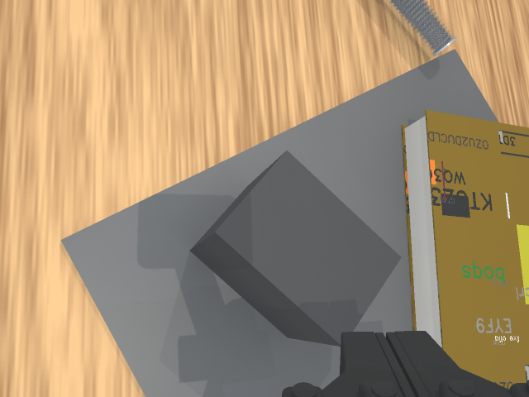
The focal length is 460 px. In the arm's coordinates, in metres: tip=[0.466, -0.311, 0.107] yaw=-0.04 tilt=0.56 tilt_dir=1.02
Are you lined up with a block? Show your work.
Block: pixel (297, 254)
Spot straight below the gripper: (261, 340)
Error right in the image ≈ -0.003 m
Error up in the image ≈ 0.033 m
Image right, in the arm's axes = (cos(yaw), sin(yaw)) = (cos(-0.04), sin(-0.04)) = (0.999, -0.040)
Image up, in the arm's axes = (-sin(yaw), cos(yaw)) = (0.040, 0.999)
Move = error right × image right + error up × image up = -0.003 × (0.999, -0.040) + 0.033 × (0.040, 0.999) = (-0.002, 0.033) m
Target = tip + move = (0.466, -0.311) + (-0.002, 0.033) = (0.464, -0.278) m
Distance to move = √((-0.002)² + 0.033²) = 0.033 m
Lined up (within 0.02 m)? 0.033 ≥ 0.02, so no
